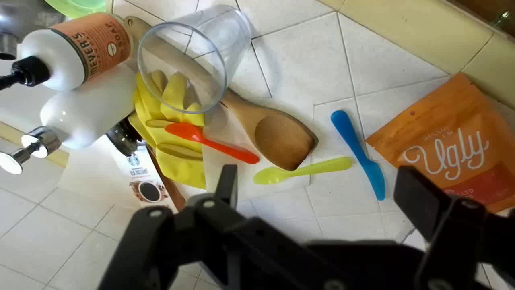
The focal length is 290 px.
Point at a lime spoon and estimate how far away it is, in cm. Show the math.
Location: (306, 168)
Edge pixels: (253, 178), (354, 163)
Size in the image = √((354 − 253)² + (178 − 163)²) = 102 px
True size ≈ 16.3 cm
Depth = focal length × true size / size in the image = 290 × 16.3 / 102 = 46.3 cm
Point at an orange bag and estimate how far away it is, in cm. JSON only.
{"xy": [455, 149], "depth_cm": 36.9}
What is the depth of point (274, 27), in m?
0.357
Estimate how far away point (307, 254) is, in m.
0.080
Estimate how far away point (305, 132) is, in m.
0.419
